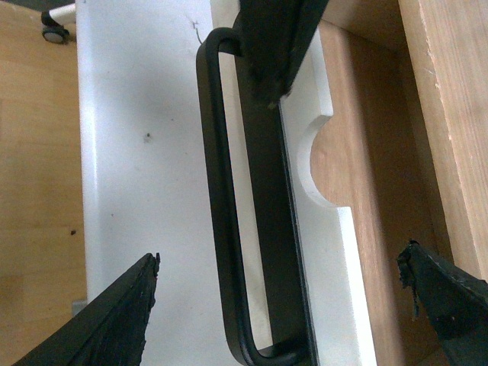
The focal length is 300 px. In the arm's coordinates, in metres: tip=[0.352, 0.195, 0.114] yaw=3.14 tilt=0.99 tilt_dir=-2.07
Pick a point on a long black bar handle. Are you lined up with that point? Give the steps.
Long black bar handle: pixel (219, 207)
Spot straight below the gripper: (112, 268)
Gap right in the picture ≈ 0.004 m
Gap up in the picture ≈ 0.024 m
Picture right, in the arm's axes = (cos(yaw), sin(yaw)) = (cos(3.14), sin(3.14)) = (-1.000, 0.002)
Picture up, in the arm's axes = (-sin(yaw), cos(yaw)) = (-0.002, -1.000)
Move = gap right * picture right + gap up * picture up = 0.004 * (-1.000, 0.002) + 0.024 * (-0.002, -1.000) = (-0.004, -0.024) m
New position = tip + move = (0.352, 0.195) + (-0.004, -0.024) = (0.348, 0.171) m
Distance to move = sqrt((-0.004)^2 + (-0.024)^2) = 0.024 m
Lined up (within 0.02 m)? 0.024 >= 0.02, so no
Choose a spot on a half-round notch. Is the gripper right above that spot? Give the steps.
Half-round notch: pixel (320, 163)
Spot straight below the gripper: (112, 268)
Gap right in the picture ≈ 0.103 m
Gap up in the picture ≈ 0.076 m
Picture right, in the arm's axes = (cos(yaw), sin(yaw)) = (cos(3.14), sin(3.14)) = (-1.000, 0.002)
Picture up, in the arm's axes = (-sin(yaw), cos(yaw)) = (-0.002, -1.000)
Move = gap right * picture right + gap up * picture up = 0.103 * (-1.000, 0.002) + 0.076 * (-0.002, -1.000) = (-0.103, -0.076) m
New position = tip + move = (0.352, 0.195) + (-0.103, -0.076) = (0.249, 0.119) m
Distance to move = sqrt((-0.103)^2 + (-0.076)^2) = 0.128 m
Lined up (within 0.02 m)? 0.128 >= 0.02, so no
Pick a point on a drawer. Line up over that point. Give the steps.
Drawer: pixel (153, 152)
Spot straight below the gripper: (112, 268)
Gap right in the picture ≈ 0.023 m
Gap up in the picture ≈ 0.109 m
Picture right, in the arm's axes = (cos(yaw), sin(yaw)) = (cos(3.14), sin(3.14)) = (-1.000, 0.002)
Picture up, in the arm's axes = (-sin(yaw), cos(yaw)) = (-0.002, -1.000)
Move = gap right * picture right + gap up * picture up = 0.023 * (-1.000, 0.002) + 0.109 * (-0.002, -1.000) = (-0.023, -0.109) m
New position = tip + move = (0.352, 0.195) + (-0.023, -0.109) = (0.329, 0.086) m
Distance to move = sqrt((-0.023)^2 + (-0.109)^2) = 0.111 m
Lined up already (within 0.02 m)? 0.111 >= 0.02, so no
